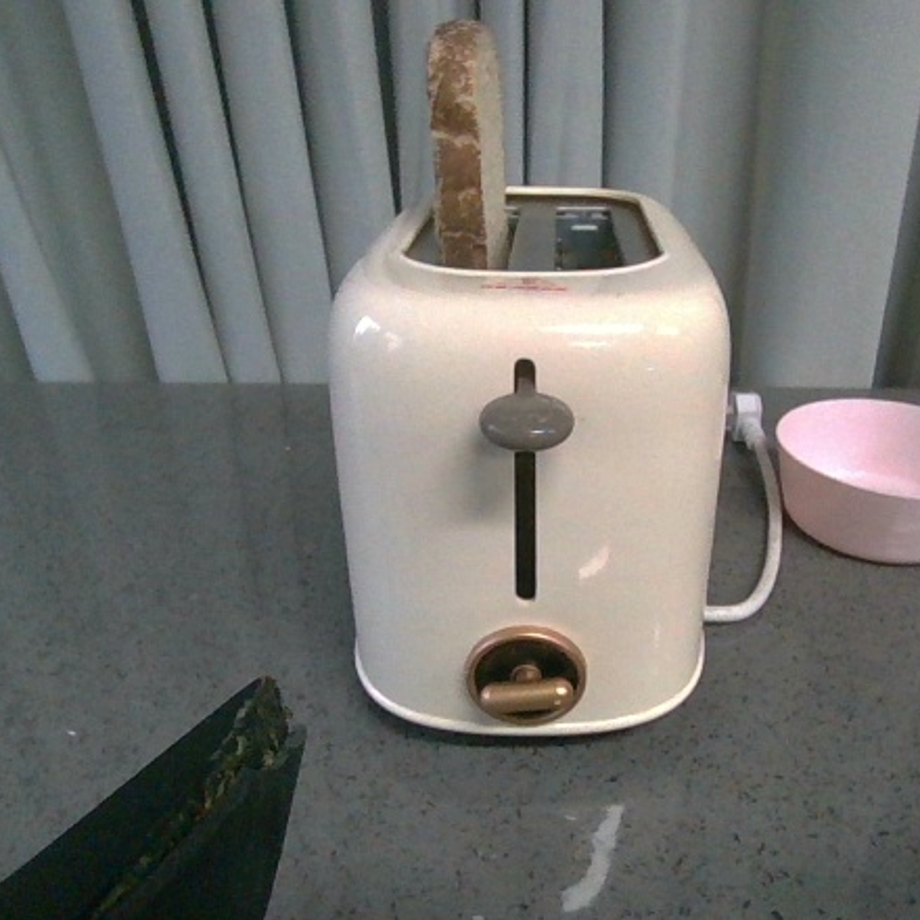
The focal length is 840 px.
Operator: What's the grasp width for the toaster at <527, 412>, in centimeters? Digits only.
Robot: 11.8
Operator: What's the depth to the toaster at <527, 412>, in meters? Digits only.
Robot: 0.212
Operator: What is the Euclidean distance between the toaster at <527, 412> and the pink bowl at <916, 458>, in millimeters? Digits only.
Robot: 335
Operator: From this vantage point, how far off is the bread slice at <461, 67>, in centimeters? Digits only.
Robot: 27.3
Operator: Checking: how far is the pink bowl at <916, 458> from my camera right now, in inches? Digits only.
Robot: 18.5
